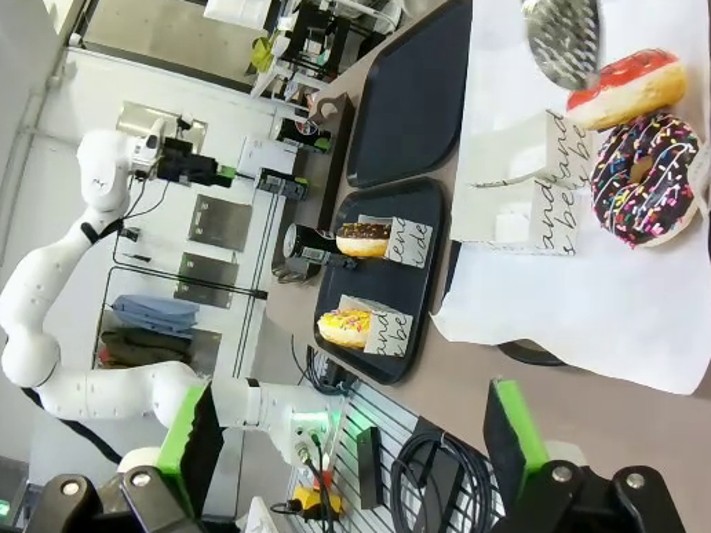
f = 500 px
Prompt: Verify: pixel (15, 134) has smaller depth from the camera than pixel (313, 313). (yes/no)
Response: No

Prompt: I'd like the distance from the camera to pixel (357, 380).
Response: 1.022 m, roughly.

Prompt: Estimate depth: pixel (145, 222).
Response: 3.905 m from the camera.

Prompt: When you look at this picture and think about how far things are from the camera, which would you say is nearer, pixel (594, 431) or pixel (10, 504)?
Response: Pixel (594, 431) is nearer the lens.

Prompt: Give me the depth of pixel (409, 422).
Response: Estimated at 0.822 m.

